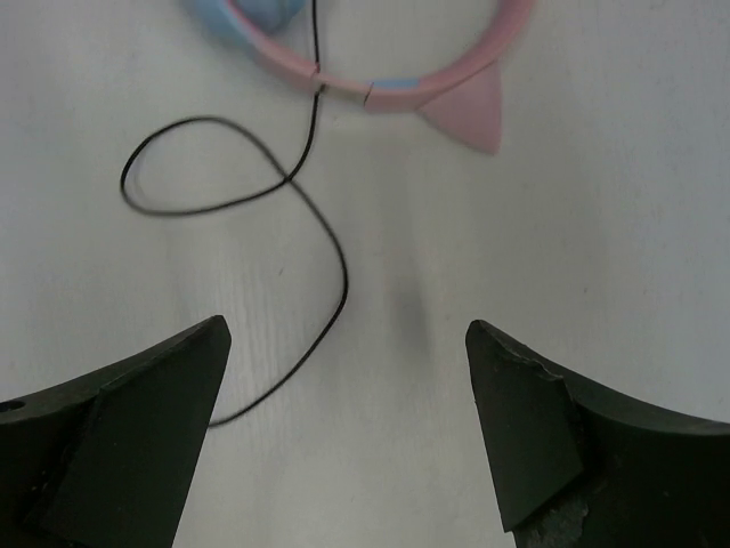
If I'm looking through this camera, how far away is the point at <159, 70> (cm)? 25.3 centimetres
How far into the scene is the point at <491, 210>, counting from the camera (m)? 0.254 metres
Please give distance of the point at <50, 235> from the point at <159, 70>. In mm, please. 114 millimetres
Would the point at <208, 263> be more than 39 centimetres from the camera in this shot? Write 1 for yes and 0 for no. 0
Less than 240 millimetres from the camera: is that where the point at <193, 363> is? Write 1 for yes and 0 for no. 1
